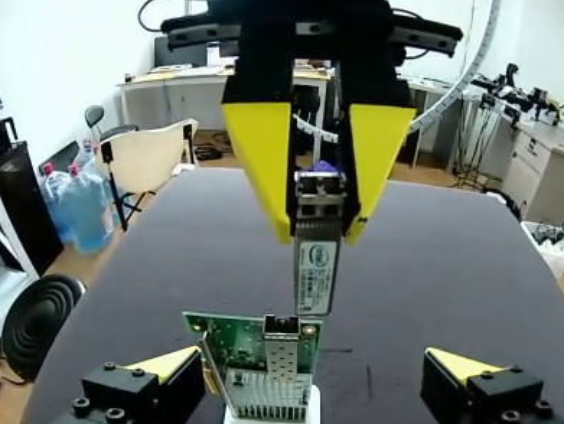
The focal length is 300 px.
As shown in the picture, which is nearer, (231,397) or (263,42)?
(263,42)

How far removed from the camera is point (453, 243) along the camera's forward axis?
0.409 m

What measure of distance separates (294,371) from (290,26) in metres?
0.167

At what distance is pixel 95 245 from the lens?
1.528m

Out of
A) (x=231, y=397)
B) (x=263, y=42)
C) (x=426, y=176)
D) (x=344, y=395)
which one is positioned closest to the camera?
(x=263, y=42)

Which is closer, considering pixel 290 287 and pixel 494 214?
pixel 290 287

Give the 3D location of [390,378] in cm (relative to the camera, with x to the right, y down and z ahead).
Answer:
(9.9, 15.4, 23.9)

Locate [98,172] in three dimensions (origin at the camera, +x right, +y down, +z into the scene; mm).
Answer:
(-1033, -244, 1480)

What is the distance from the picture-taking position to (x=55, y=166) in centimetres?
167.8

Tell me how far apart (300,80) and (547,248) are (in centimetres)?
196.3

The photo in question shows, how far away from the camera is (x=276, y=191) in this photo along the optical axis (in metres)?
0.090

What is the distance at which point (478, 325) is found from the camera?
28.1 cm

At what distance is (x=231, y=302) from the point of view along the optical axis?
1.059 feet

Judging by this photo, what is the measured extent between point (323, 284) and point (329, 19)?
113 millimetres

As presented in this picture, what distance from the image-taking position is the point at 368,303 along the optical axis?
12.55 inches

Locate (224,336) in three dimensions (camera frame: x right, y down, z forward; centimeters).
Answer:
(-2.9, 6.0, 13.8)

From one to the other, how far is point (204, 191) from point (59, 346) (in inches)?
13.86

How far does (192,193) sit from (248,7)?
434 mm

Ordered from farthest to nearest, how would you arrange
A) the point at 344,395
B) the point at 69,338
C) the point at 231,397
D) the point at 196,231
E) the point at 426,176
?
the point at 426,176
the point at 196,231
the point at 69,338
the point at 344,395
the point at 231,397

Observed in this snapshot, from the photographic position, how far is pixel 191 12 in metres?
2.505

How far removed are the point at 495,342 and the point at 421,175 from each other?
2391 millimetres

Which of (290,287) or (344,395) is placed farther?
(290,287)

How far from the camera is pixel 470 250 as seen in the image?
395 mm
